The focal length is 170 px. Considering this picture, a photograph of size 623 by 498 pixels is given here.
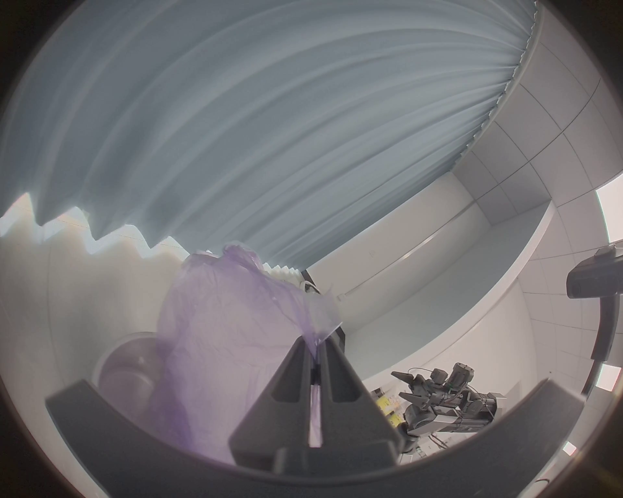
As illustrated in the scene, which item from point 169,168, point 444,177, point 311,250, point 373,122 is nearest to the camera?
point 169,168

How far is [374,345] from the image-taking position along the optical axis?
53.18 inches

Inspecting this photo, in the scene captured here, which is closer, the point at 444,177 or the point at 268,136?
the point at 268,136

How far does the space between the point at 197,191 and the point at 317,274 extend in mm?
1816

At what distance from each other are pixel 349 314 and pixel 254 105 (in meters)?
2.15

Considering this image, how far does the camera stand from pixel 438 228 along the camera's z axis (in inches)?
74.45

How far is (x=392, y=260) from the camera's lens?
1.99 meters

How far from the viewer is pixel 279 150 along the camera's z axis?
1.779 ft

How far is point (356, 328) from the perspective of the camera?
6.478 ft

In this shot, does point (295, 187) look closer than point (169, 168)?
No

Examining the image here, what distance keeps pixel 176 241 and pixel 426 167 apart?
1870mm

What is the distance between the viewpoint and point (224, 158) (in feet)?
1.36

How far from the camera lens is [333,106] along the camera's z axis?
0.40 metres

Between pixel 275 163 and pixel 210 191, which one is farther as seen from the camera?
pixel 275 163

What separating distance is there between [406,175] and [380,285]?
1335 mm

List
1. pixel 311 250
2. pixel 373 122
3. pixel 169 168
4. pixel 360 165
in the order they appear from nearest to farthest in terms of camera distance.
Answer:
1. pixel 169 168
2. pixel 373 122
3. pixel 360 165
4. pixel 311 250

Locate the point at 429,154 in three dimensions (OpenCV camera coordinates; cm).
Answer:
(93.2, -75.6, 104.5)

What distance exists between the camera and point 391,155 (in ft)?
2.79

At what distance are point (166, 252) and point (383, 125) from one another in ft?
3.43

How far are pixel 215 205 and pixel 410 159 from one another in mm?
1251

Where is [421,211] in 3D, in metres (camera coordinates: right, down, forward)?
(1.455, -0.507, 1.941)

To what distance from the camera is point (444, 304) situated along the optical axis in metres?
1.18

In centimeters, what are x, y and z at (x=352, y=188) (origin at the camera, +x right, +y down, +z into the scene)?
(25.8, -37.9, 99.1)
